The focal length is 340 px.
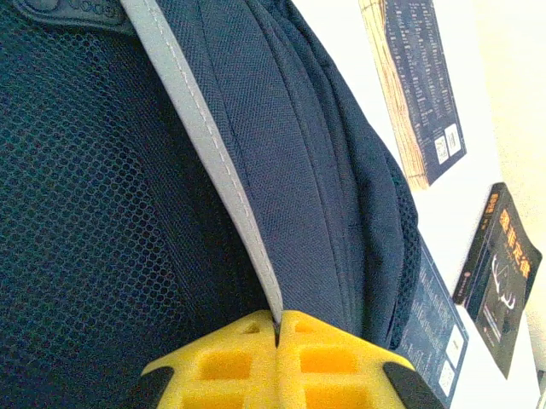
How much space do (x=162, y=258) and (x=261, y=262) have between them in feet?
0.108

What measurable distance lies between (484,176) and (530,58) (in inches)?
7.79

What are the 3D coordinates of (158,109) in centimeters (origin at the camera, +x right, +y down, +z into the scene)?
(-3.5, -2.9, 10.3)

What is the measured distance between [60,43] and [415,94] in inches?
11.75

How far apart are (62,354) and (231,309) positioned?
4.7 cm

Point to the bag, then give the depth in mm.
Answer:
(102, 214), 96 mm

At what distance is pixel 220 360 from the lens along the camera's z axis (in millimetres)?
73

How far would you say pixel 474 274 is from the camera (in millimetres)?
376

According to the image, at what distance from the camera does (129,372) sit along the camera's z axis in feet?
0.311

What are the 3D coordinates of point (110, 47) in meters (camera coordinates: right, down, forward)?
(-0.050, -0.048, 0.102)

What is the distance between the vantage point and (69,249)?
9.3 cm

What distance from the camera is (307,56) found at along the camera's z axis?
147 mm

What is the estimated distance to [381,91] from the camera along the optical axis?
11.76 inches

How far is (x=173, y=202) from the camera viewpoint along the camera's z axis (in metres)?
0.102

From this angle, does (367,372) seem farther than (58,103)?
No

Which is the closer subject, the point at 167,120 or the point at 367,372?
the point at 367,372

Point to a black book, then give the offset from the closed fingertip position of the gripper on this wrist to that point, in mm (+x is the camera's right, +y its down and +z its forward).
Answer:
(502,273), offset (293, 54, 332)

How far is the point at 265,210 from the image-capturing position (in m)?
0.109

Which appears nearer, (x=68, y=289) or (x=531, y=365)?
(x=68, y=289)
